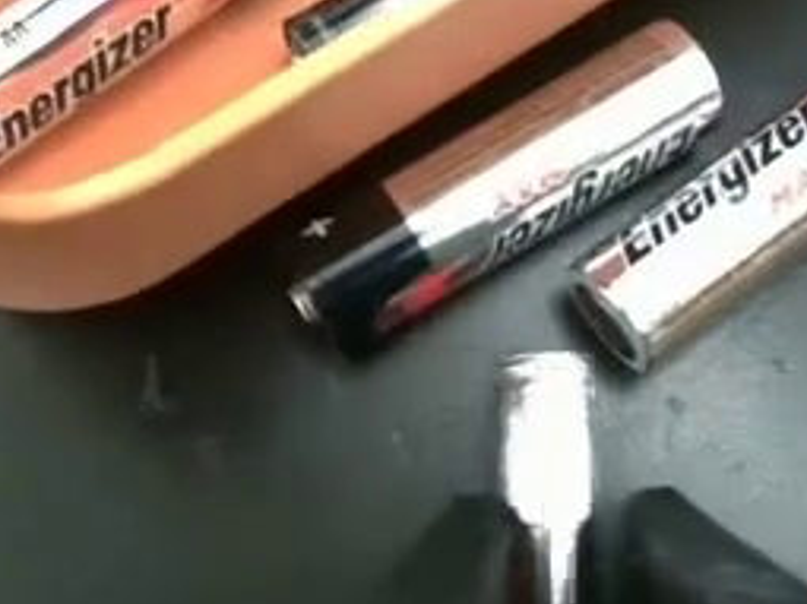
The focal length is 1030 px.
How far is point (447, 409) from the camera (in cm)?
11.7
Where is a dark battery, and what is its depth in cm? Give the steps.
Location: (431, 226)
Edge pixels: (297, 313), (705, 58)
Size in pixels = sqrt((705 - 297)^2 + (313 - 58)^2) = 481 px
Actual size ≈ 5.2 cm
Distance from the camera = focal length * actual size / size in pixels = 1030 * 5.2 / 481 = 11.1 cm
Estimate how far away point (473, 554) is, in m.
0.089
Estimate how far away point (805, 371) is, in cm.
11.6
